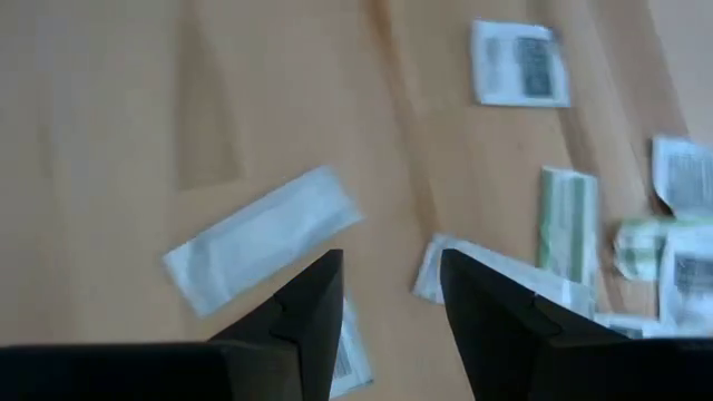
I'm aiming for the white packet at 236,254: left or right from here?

left

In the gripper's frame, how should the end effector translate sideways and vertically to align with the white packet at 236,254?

7.0cm to the left, 2.7cm down

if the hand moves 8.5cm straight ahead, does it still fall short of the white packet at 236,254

No

